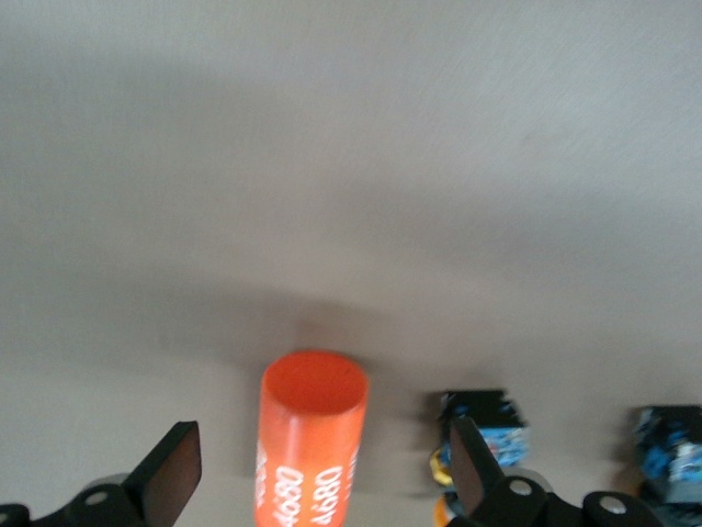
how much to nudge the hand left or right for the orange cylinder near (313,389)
Best guess: 0.7cm to the left.
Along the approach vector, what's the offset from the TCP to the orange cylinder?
Something like 1.5cm.
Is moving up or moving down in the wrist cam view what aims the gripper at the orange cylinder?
Camera frame says up.
